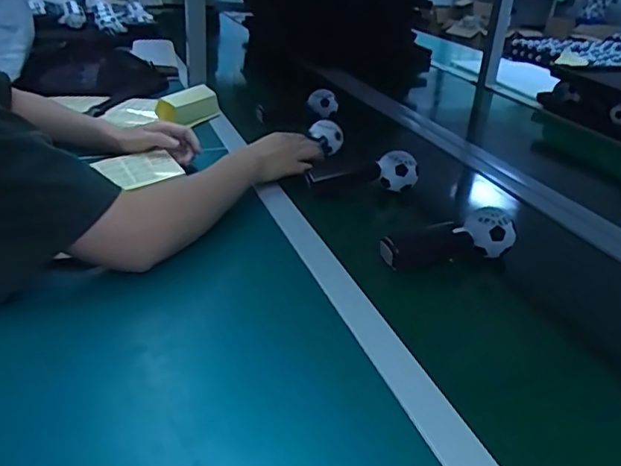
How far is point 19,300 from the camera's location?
0.540 m

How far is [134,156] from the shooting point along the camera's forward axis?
0.836 m

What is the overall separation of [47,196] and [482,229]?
476 millimetres

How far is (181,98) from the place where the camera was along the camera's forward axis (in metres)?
1.014

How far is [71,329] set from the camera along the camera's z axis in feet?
1.683

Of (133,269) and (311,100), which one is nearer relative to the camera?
(133,269)

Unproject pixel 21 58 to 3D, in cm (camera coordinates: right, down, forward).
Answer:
(-68.0, -41.4, 131.5)

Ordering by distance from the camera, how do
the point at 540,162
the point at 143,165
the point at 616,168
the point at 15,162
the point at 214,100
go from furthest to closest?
the point at 540,162 > the point at 616,168 > the point at 214,100 > the point at 143,165 > the point at 15,162

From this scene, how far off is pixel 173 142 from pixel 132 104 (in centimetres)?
32.4

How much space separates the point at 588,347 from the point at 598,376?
0.046 metres

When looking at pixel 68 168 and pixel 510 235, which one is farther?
pixel 510 235

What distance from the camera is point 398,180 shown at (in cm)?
81.3

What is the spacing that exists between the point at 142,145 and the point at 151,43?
913mm

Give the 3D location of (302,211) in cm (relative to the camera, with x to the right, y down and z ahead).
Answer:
(-1.1, -3.3, 81.9)

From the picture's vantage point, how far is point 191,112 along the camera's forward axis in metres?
1.053

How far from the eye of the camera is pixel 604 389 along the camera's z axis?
0.826 metres

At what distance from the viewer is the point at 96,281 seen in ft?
1.891

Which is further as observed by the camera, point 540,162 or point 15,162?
point 540,162

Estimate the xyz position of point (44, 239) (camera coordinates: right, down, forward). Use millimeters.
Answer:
(-259, 6, 549)

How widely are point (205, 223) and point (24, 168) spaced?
20.9 centimetres

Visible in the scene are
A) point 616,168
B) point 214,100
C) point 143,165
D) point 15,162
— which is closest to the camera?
point 15,162

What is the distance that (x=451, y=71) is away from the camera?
172.2cm

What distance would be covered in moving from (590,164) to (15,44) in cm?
138.4
